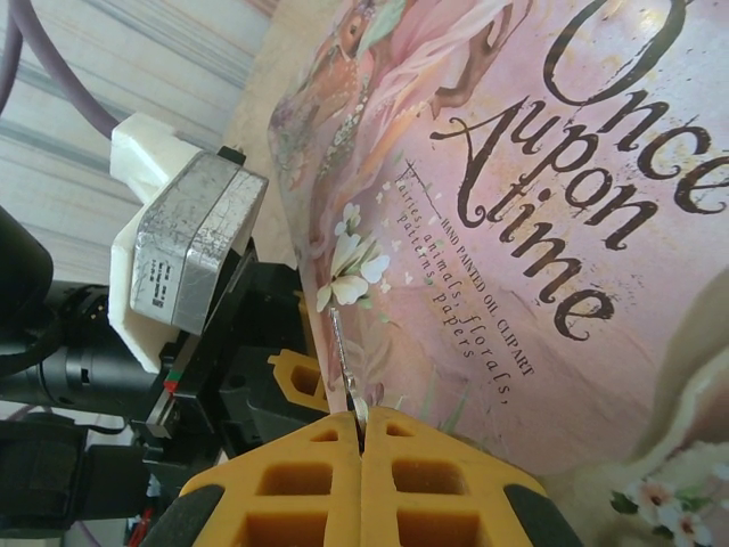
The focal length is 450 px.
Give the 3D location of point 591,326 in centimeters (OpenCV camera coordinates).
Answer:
(4.2, 1.0, 8.2)

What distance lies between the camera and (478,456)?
0.07 m

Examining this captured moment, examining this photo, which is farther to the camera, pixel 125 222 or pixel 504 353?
pixel 125 222

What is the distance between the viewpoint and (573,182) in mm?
92

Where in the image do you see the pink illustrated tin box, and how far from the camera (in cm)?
[547, 229], 9.4 cm

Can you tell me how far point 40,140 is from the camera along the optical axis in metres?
0.55

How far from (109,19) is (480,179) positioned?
620 millimetres

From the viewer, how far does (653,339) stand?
7.4cm

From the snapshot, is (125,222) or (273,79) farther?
(125,222)

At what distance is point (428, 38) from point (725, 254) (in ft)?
0.35

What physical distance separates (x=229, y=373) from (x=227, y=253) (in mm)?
52

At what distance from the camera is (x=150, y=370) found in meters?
0.16

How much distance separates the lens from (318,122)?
0.19 m

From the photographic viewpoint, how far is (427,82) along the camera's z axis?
0.14 m

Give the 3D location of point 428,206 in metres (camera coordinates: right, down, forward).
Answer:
(0.018, -0.017, 0.121)

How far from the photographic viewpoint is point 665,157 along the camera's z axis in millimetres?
82

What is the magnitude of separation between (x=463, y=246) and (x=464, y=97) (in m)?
0.04

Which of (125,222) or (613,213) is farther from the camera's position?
(125,222)
